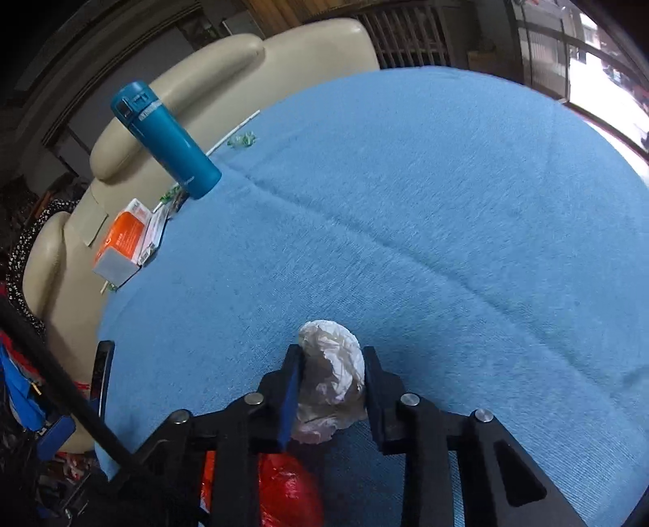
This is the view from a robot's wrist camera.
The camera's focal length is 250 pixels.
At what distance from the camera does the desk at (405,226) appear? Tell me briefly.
16.2 centimetres or so.
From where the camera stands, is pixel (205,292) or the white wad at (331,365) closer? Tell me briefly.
The white wad at (331,365), by the look of it.
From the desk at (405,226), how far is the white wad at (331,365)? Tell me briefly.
Roughly 10.8 centimetres in a straight line.
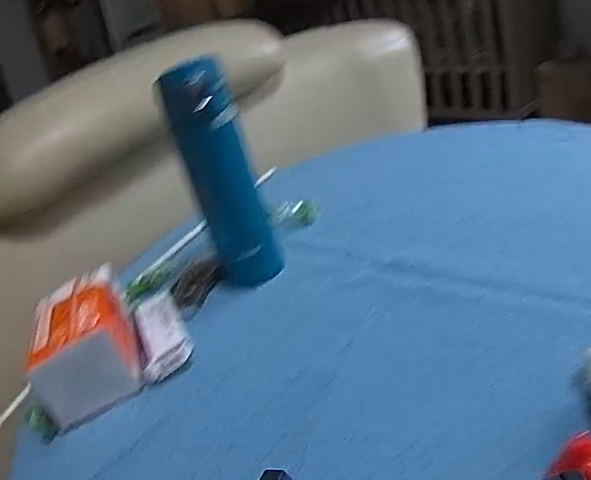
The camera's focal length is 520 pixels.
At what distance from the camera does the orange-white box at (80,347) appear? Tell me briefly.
39.3 centimetres or so.
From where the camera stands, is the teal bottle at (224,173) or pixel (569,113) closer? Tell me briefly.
The teal bottle at (224,173), by the look of it.
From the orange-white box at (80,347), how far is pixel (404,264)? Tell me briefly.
Roughly 29.4 centimetres in a straight line.
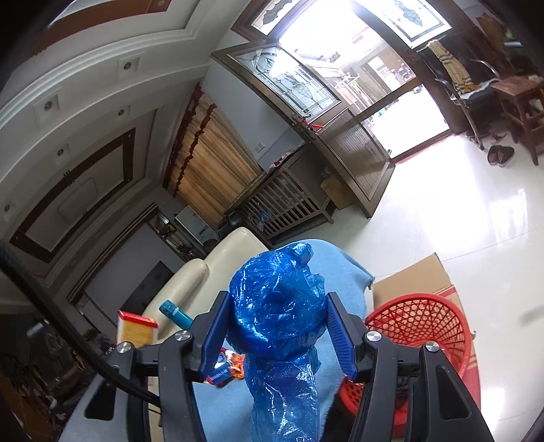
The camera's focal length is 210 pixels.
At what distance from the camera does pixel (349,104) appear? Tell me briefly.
186.3 centimetres or so.
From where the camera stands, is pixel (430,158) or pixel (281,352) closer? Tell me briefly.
Pixel (281,352), by the look of it.
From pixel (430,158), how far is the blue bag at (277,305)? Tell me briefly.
Roughly 233.6 centimetres in a straight line.
